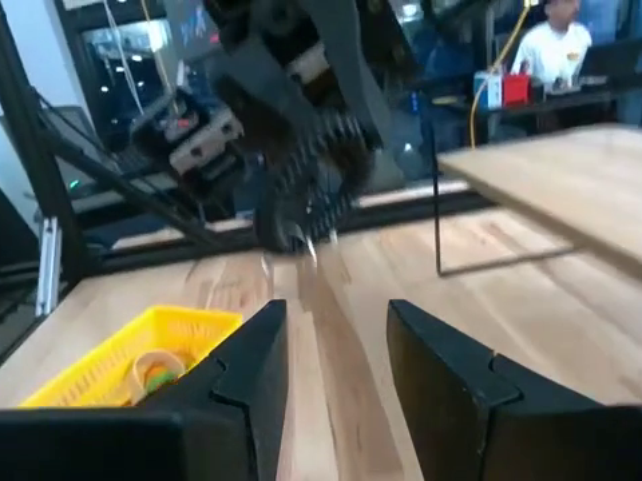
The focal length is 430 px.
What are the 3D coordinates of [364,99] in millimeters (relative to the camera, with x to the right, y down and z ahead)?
(15, -49, 151)

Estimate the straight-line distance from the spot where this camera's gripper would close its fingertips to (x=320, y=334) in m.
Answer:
0.353

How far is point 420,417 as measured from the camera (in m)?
0.085

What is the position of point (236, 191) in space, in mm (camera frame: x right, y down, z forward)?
(-44, -25, 226)

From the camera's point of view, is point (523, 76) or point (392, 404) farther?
point (523, 76)

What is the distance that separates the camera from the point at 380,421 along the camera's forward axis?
33.0 centimetres

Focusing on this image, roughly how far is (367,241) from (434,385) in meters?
0.597

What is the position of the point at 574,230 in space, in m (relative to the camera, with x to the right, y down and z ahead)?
(0.150, -0.006, 0.261)

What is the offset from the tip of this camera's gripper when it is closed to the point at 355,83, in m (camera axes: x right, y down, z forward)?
(0.005, -0.075, 0.045)

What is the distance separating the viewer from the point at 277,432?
8.5 cm

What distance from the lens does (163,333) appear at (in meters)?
0.428

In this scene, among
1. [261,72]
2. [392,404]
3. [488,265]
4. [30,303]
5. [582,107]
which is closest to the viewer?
[261,72]

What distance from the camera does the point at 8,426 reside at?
3.4 centimetres

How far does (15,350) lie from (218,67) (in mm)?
505

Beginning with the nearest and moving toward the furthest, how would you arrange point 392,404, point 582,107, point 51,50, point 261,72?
point 261,72 → point 392,404 → point 582,107 → point 51,50

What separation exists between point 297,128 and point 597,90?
2.704 m

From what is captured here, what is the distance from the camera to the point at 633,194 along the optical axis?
0.293 m

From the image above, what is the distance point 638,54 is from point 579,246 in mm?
2956

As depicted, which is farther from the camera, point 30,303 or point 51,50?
point 51,50

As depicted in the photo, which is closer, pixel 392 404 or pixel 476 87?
pixel 392 404

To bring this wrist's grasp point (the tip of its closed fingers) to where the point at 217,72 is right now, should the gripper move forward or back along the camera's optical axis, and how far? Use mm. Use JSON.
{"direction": "forward", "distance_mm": 69}

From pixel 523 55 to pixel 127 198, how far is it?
225.8cm

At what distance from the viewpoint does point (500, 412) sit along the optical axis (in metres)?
0.058

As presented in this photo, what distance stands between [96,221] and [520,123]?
231.2cm

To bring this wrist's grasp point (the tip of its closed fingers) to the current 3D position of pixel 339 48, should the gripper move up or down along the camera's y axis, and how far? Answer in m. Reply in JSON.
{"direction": "up", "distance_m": 0.091}

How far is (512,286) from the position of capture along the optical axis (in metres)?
0.488

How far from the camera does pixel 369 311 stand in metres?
0.479
